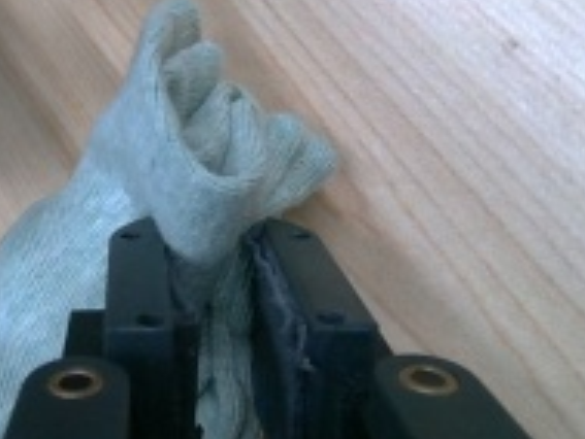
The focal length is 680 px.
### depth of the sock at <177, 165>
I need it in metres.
0.083m

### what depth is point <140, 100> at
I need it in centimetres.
9.0cm

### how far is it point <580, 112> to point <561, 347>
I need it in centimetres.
3.8cm

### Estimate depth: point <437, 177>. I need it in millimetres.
121mm

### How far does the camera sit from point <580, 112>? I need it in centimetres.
12.0cm

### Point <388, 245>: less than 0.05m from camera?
no

